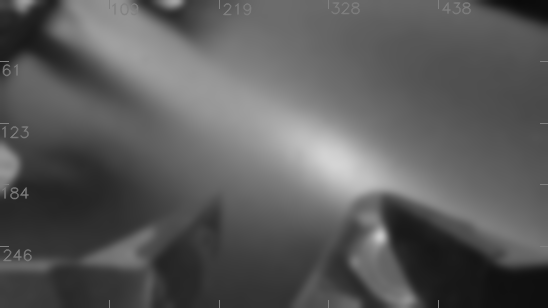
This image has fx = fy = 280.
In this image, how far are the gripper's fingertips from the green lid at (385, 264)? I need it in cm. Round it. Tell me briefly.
The Euclidean distance from the gripper fingertips to the green lid at (385, 264) is 9 centimetres.
